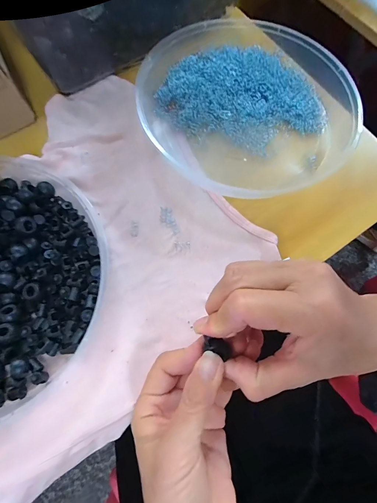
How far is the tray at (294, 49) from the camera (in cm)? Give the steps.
Edge pixels: (137, 107), (362, 107)
True size ≈ 25.4 cm
Size in the image = 362 - 137 = 225 px
Focal length ≈ 270 px
Depth = focal length · true size / size in the image = 270 · 25.4 / 225 = 30.5 cm
